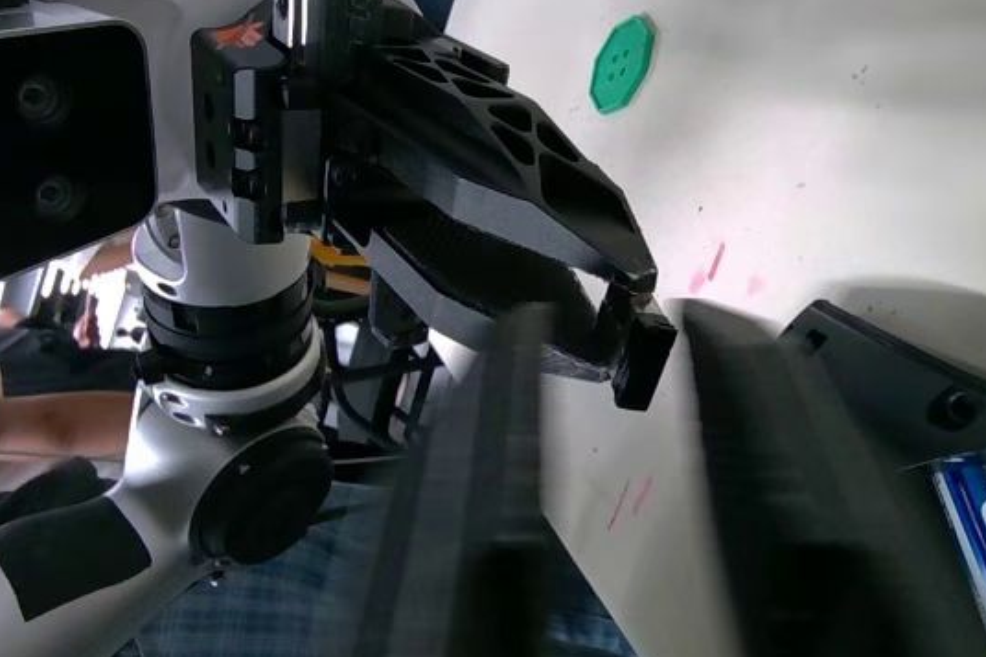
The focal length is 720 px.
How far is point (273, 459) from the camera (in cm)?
29.2
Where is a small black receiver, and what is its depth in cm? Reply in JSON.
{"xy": [639, 352], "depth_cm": 10.7}
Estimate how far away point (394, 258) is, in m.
0.139
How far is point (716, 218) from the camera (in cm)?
25.5
